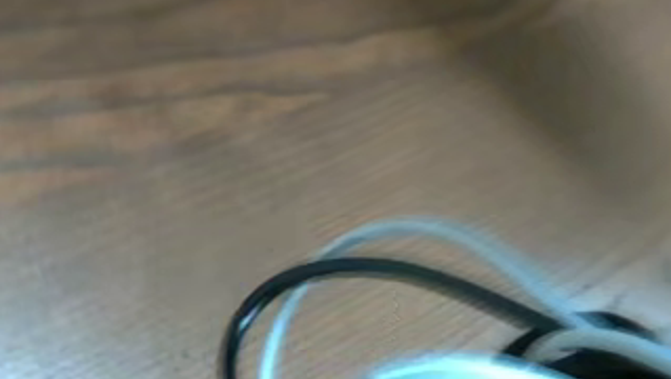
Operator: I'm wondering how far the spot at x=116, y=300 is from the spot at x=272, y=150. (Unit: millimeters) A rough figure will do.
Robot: 89 mm
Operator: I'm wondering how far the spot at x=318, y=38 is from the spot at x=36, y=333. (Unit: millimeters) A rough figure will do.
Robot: 168 mm
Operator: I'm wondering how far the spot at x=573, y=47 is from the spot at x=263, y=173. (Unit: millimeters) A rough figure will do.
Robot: 225 mm
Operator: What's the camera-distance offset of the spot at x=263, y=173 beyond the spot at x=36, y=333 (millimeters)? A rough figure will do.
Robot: 53 mm
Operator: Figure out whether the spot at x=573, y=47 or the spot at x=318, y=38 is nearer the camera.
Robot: the spot at x=318, y=38
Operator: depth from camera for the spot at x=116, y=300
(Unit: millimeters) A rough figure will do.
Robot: 255 mm
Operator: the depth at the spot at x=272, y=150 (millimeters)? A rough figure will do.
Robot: 293 mm
